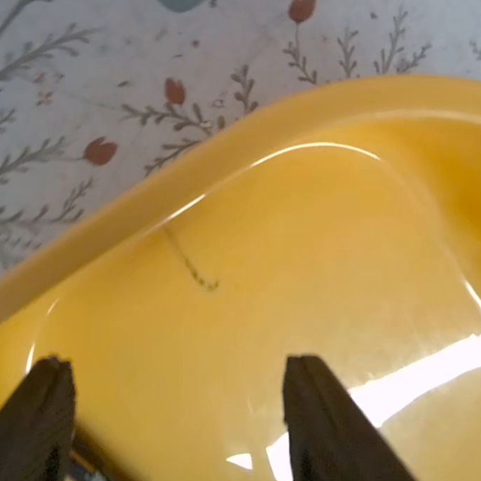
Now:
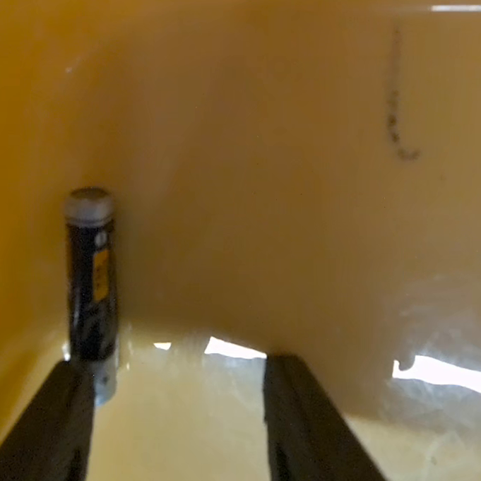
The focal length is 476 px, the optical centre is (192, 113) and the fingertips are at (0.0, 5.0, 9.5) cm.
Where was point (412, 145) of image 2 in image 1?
[212, 280]
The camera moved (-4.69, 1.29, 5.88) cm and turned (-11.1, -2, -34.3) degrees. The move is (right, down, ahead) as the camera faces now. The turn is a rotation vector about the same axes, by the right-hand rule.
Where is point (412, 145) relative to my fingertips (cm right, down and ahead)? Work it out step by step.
Same point in image 1: (212, 280)
Lens distortion: small
With the camera's turn undone = (212, 280) rotated by (11.1, 2, 34.3) degrees = (159, 175)
Parallax in x = 159 - 412 = -253 px
Pixels from centre = 159 - 192 = -33 px
Depth = (focal length * move right - pixels from centre * move ahead) / parallax = (476 * (-4.69) - (-33) * 5.88) / (-253) = (-2232.44 - (-194.04)) / (-253) = -2038.4 / (-253) = 8.1 cm
Right of the camera = (x - centre x) * depth / focal length = (412 - 192) * 8.1 / 476 = 3.7 cm
Down from the camera = (y - centre y) * depth / focal length = (145 - 113) * 8.1 / 476 = 0.5 cm
Offset = (right, down, depth) - fingertips = (3.7, 0.5, 8.1) - (0.0, 5.0, 9.5) = (3.7, -4.5, -1.4) cm
If I closed now, would that point be between the fingertips? no
